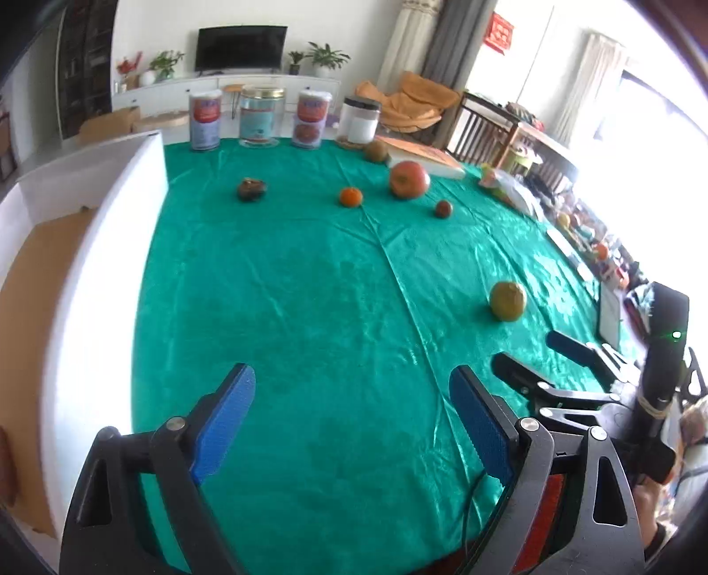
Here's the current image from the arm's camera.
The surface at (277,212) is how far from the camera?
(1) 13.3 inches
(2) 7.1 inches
1
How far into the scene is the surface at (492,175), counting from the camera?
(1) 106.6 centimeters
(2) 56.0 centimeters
2
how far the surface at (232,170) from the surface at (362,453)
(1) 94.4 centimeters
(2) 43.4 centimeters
2
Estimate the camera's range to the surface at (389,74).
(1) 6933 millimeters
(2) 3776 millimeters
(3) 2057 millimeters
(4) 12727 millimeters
3
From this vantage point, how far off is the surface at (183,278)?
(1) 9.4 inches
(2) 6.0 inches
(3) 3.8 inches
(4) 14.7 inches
1
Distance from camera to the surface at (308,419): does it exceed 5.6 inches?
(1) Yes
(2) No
1
